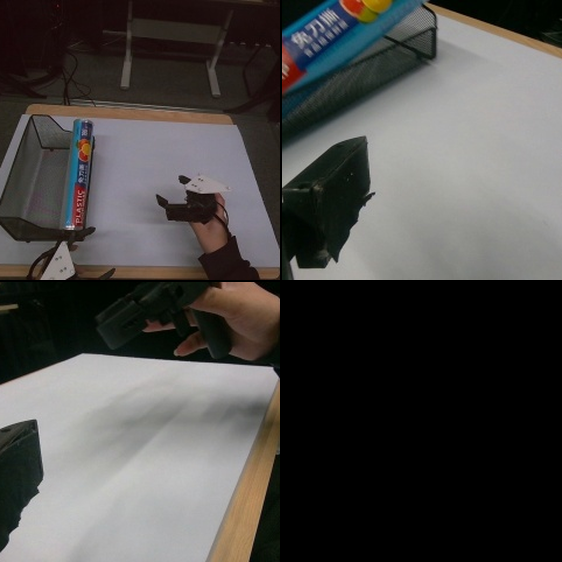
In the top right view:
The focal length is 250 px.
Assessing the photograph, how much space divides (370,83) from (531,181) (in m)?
0.222

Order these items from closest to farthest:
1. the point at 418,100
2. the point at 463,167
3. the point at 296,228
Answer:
the point at 296,228 → the point at 463,167 → the point at 418,100

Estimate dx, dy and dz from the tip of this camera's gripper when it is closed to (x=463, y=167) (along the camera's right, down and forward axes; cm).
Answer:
(2.3, 2.1, 14.0)

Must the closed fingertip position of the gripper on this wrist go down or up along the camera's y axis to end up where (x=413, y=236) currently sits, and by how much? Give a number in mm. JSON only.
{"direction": "down", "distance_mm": 72}

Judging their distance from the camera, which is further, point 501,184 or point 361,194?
point 501,184

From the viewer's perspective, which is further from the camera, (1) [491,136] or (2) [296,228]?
(1) [491,136]

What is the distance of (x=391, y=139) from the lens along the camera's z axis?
0.284 meters

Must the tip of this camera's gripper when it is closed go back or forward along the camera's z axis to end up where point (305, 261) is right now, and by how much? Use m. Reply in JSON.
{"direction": "back", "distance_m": 0.040}

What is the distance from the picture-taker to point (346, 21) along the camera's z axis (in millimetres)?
261

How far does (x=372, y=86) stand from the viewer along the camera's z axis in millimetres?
333

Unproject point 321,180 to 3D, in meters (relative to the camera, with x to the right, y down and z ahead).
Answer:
(-0.026, 0.010, 0.068)

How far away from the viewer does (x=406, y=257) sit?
19.7 cm

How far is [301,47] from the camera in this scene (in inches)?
9.75

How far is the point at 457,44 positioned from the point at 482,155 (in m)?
0.244

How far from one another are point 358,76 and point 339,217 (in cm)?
25.5

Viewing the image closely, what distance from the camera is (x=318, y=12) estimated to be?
0.259 metres

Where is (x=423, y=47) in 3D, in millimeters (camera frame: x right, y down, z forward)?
(3, -132, 362)

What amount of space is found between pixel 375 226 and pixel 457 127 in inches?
5.49

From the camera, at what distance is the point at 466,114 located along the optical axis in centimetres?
30.4

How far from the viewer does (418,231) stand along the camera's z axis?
21.0 centimetres

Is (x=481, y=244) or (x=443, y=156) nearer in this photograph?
(x=481, y=244)

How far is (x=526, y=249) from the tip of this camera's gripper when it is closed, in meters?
0.131

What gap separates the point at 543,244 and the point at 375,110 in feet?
0.761

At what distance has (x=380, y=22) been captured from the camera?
11.02 inches

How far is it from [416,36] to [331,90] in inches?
5.11

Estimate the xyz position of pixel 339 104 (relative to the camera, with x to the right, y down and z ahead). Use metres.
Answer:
(-0.098, -0.043, 0.314)

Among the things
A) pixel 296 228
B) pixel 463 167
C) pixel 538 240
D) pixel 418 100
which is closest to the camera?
pixel 296 228
